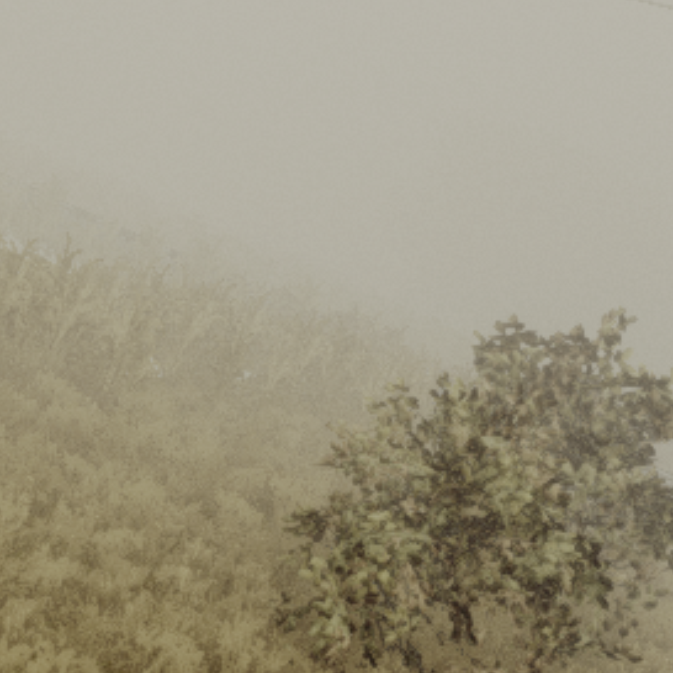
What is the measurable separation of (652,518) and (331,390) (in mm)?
8552

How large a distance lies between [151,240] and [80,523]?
57.7 feet

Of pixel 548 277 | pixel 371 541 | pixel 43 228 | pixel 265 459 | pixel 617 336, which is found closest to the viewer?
pixel 371 541

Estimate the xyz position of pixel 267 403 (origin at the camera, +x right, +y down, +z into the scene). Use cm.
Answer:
(-112, 111, 1260)

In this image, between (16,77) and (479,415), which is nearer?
(479,415)

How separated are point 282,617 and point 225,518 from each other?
6.04ft

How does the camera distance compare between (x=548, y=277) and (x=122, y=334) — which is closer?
(x=122, y=334)

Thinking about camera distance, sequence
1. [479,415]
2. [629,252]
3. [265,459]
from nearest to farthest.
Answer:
[479,415] → [265,459] → [629,252]

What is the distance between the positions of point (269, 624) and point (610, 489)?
3876 millimetres

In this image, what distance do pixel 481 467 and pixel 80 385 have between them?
21.0 feet

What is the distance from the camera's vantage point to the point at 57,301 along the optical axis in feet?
33.3

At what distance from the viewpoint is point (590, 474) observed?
8.19 metres

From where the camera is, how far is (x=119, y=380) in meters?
11.2

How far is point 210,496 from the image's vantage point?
8873 millimetres

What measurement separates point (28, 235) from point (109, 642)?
1917 centimetres

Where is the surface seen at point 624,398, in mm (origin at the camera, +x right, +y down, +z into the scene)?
(3320, 740, 9148)

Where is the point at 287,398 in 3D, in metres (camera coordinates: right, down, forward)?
(-0.87, 1.11, 13.66)

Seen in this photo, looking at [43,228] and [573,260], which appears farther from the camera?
[573,260]

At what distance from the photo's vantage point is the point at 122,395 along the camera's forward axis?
1109 centimetres

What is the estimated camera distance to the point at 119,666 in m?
5.40

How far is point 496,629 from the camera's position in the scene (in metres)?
7.95

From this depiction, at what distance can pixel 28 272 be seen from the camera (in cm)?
1050
